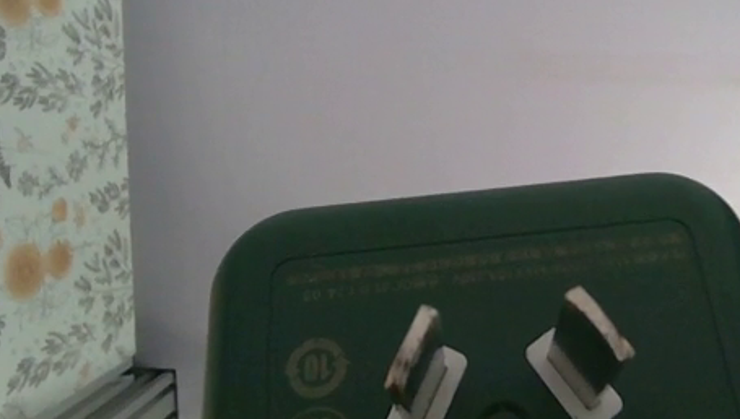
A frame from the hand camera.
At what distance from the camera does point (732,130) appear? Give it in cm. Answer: About 65.0 cm.
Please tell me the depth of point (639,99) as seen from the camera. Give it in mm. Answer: About 661 mm.
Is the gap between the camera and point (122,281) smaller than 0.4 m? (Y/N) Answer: N.
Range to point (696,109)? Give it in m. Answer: About 0.653 m.
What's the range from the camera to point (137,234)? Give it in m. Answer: About 0.757 m.
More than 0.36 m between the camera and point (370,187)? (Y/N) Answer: Y.
